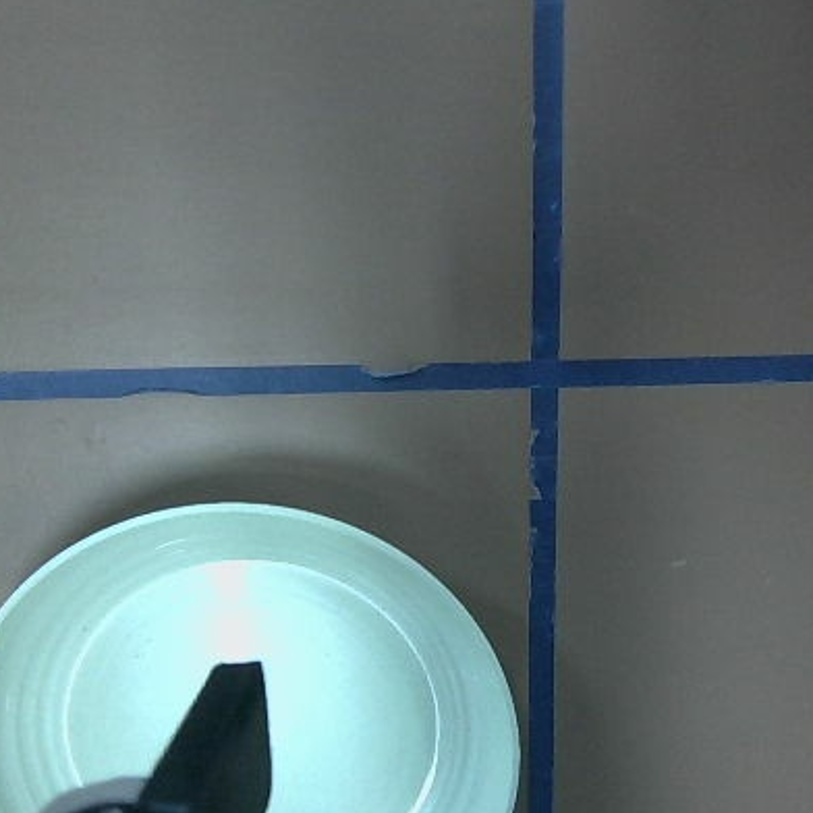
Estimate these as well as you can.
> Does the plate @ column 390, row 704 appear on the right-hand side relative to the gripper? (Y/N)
N
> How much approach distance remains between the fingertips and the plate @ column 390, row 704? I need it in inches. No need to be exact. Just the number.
7
